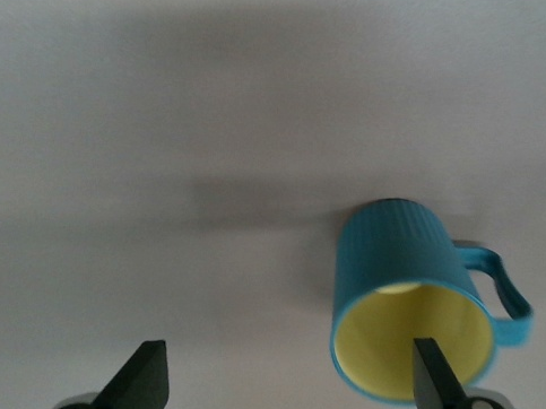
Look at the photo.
Operator: How far away along the pointing direction is the cup located at (382,304) from the gripper fingertips?
1. 67 mm 2. 127 mm
Robot: 2. 127 mm
Operator: Before grasping the cup located at (382,304), does the gripper need to go left?
1. Yes 2. No
Robot: 2. No
